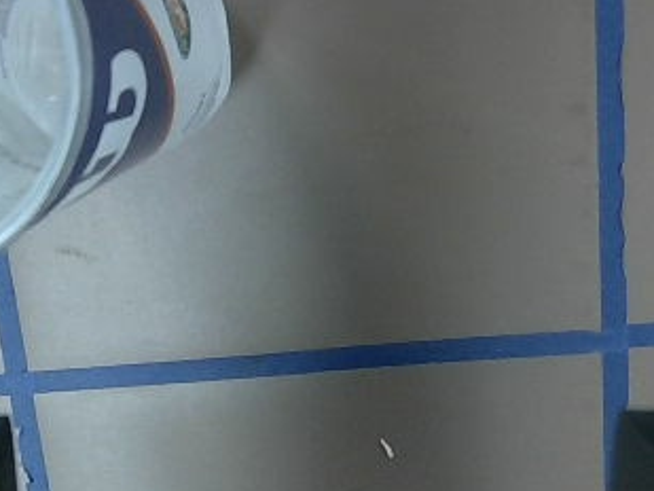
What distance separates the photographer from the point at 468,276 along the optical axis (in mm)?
419

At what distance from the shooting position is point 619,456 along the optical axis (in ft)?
0.486

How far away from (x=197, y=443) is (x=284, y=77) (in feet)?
0.537

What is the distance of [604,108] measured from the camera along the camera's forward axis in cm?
40.6

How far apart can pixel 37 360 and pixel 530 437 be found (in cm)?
21.5

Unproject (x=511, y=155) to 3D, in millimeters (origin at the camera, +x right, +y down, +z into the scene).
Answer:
(75, -37, 410)

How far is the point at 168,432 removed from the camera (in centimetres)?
42.9

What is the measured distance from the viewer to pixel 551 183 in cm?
41.3

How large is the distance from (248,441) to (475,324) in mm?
110

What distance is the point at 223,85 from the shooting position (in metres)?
0.374

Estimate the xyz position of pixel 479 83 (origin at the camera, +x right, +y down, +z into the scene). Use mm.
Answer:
(62, -66, 404)

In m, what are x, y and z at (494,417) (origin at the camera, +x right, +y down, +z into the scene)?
(0.070, 0.073, 0.430)

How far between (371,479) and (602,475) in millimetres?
97

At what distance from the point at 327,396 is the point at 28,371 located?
131 mm

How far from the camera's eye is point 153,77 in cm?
23.3

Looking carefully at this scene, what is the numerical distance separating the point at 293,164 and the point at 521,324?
0.385 ft

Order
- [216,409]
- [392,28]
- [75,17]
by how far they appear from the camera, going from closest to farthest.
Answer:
[75,17] → [392,28] → [216,409]

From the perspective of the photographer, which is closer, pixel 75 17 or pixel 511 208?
pixel 75 17

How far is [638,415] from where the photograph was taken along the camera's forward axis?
0.144 m

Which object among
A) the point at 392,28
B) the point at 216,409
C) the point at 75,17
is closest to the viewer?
the point at 75,17

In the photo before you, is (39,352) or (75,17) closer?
(75,17)

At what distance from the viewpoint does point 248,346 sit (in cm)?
42.2
